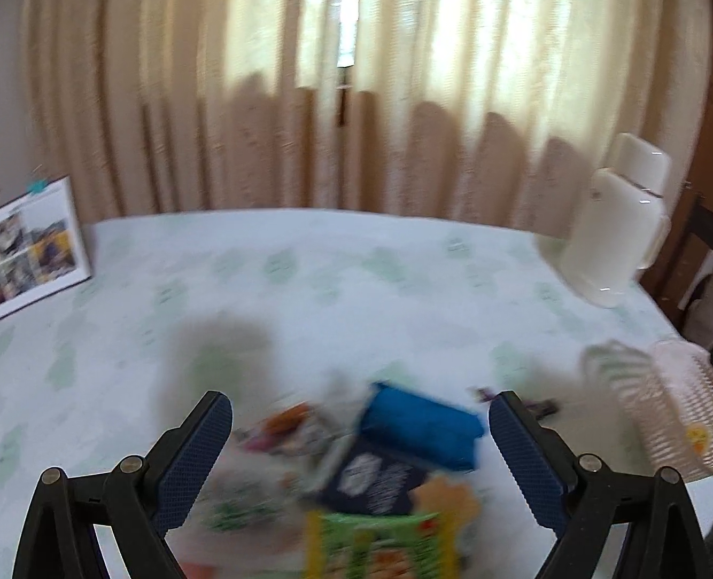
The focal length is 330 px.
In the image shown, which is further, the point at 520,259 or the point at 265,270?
the point at 520,259

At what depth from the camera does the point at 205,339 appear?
11.30 inches

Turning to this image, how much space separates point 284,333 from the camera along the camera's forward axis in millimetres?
303

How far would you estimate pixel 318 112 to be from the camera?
2.319 feet

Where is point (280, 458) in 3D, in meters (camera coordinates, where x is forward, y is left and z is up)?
(0.209, 0.055, -0.120)

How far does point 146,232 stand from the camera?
395 mm

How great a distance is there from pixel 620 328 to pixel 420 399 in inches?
13.50

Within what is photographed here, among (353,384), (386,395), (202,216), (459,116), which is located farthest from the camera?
(459,116)

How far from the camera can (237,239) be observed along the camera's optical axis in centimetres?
41.0

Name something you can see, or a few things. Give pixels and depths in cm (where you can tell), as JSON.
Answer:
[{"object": "bright blue pouch", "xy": [421, 427], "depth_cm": 21.7}, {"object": "pink basket", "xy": [683, 420]}, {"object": "dark blue packet", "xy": [376, 484], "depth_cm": 18.6}, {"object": "curtain", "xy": [308, 73], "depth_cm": 65.1}, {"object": "table", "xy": [308, 281], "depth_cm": 36.6}]

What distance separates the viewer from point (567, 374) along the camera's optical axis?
287 millimetres

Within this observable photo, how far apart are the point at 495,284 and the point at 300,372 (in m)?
0.270

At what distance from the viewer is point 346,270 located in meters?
0.388

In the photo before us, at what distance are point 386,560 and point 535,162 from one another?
96.6 cm

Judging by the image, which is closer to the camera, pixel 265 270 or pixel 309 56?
pixel 265 270

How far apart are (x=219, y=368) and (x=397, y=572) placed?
21.4 centimetres

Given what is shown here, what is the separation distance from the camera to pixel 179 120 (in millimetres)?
668

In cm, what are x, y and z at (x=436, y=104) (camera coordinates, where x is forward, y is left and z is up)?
(77.2, -21.4, 50.3)
